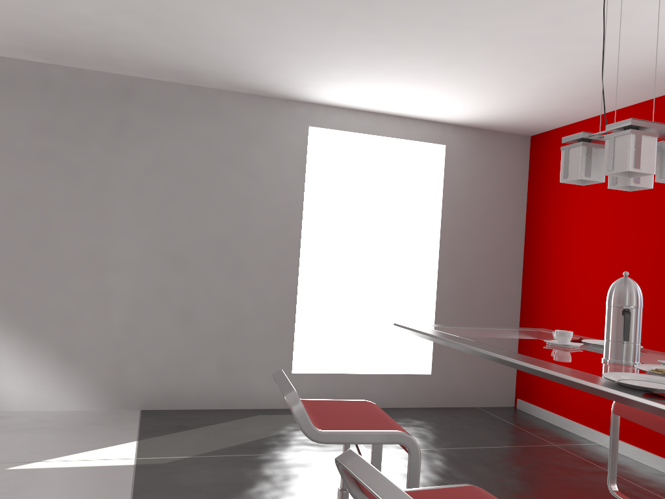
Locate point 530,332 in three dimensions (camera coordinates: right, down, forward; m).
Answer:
(0.89, 0.37, 2.58)

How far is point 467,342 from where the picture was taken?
207cm

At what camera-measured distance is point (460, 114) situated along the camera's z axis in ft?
16.2

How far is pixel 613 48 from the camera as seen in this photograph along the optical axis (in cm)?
334

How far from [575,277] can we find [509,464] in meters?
1.79

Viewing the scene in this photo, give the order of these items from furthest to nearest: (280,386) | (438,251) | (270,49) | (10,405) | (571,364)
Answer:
(438,251), (10,405), (270,49), (280,386), (571,364)

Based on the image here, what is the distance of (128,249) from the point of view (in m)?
4.49

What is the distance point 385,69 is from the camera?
3.96m

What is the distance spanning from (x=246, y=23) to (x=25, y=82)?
2020 millimetres

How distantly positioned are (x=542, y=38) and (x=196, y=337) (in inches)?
129

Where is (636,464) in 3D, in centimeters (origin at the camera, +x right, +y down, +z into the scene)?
(211, 149, 400)

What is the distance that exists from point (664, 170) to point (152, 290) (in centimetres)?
373

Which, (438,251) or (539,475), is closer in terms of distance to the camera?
(539,475)

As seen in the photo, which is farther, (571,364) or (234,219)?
(234,219)

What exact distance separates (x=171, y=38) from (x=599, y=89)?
116 inches

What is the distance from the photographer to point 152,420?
4266 mm

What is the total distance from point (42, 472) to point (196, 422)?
50.2 inches

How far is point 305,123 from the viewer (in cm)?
491

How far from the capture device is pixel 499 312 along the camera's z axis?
5452 mm

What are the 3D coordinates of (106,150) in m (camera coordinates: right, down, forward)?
(-1.74, -0.76, 4.44)

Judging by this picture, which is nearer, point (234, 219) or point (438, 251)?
point (234, 219)

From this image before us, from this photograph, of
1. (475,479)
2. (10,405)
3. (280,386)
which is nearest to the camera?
(280,386)

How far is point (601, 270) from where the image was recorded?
4554 mm
